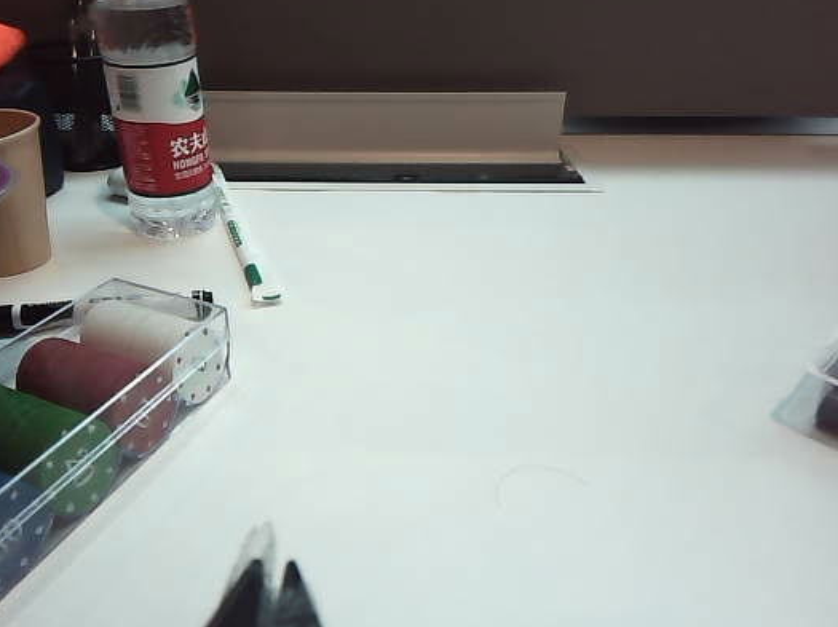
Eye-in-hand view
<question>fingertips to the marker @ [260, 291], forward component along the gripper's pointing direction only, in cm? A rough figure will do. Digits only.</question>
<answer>33</answer>
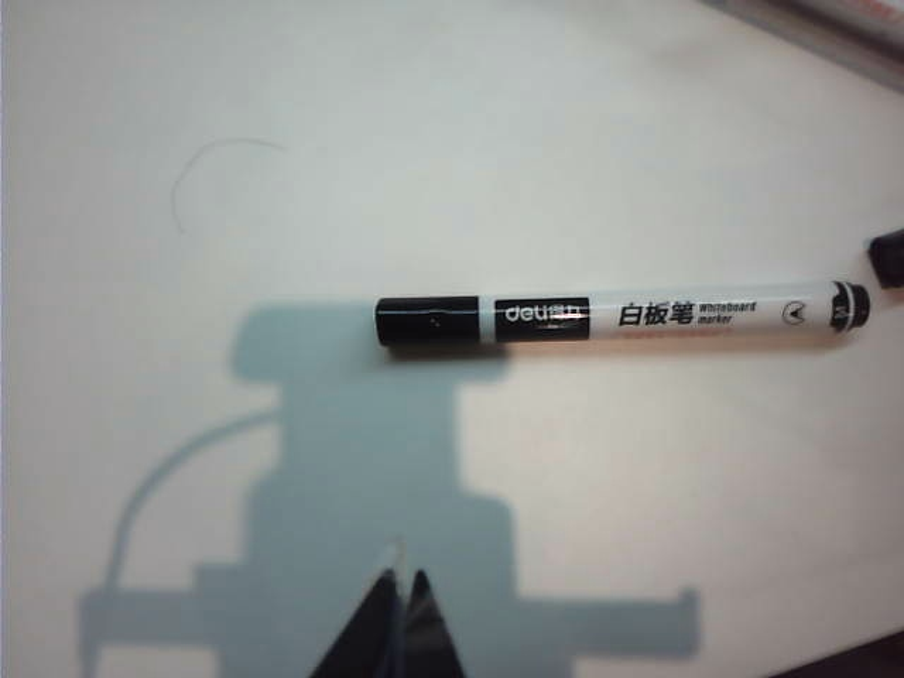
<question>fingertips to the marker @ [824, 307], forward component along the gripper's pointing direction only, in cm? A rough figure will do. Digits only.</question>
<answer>10</answer>
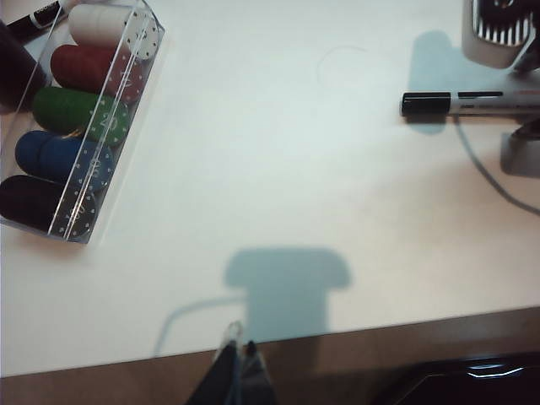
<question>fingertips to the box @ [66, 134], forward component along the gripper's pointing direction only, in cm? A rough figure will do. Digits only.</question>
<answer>23</answer>
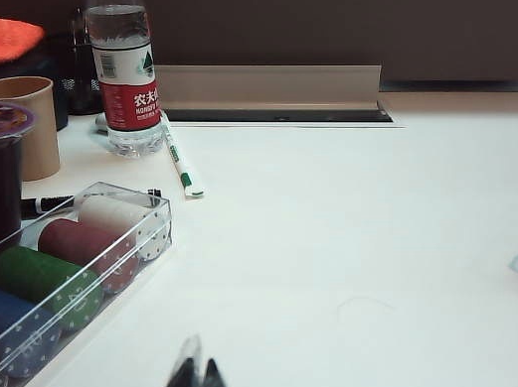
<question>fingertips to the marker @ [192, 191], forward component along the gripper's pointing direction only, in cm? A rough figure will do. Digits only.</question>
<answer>33</answer>
